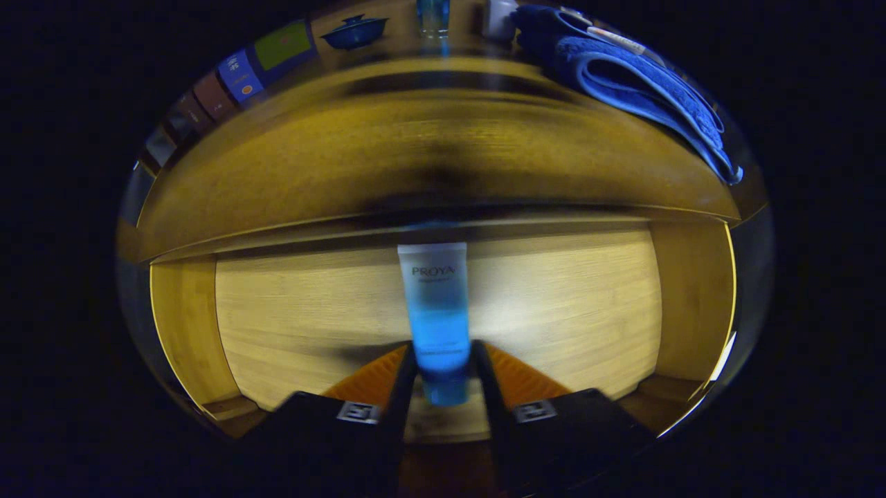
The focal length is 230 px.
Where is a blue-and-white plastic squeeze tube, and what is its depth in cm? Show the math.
Pixel: (435, 304)
Endpoints: (410, 326), (469, 323)
Size in pixels = sqrt((469 - 410)^2 + (326 - 323)^2) = 59 px
Real size ≈ 3.3 cm
Distance = focal length * real size / size in pixels = 230 * 3.3 / 59 = 12.9 cm
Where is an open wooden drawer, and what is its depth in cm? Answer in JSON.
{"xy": [311, 311], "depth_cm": 15.0}
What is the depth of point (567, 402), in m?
0.061
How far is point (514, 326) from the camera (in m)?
0.148
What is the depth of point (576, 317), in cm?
14.9
